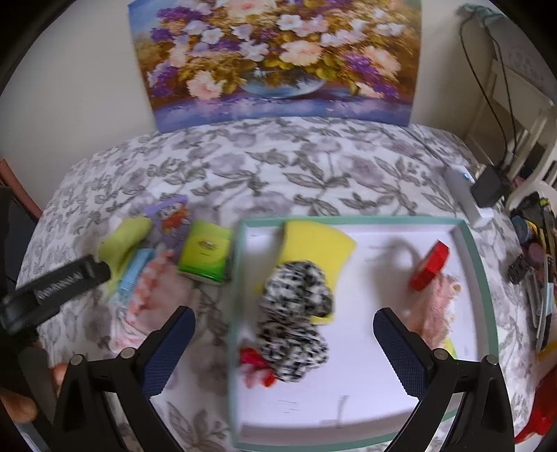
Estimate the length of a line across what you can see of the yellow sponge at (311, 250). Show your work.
Physical size ≈ 6.4 cm
Opposite edges: (284, 237), (343, 265)
Size in pixels = √((343 − 284)² + (265 − 237)²) = 65 px
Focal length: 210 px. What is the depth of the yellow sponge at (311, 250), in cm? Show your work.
Depth = focal length × physical size / size in pixels = 210 × 6.4 / 65 = 20.7 cm
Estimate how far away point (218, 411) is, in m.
0.159
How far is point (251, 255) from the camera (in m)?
0.239
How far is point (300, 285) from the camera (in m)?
0.138
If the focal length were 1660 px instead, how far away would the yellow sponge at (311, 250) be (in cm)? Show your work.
Depth = focal length × physical size / size in pixels = 1660 × 6.4 / 65 = 163.4 cm
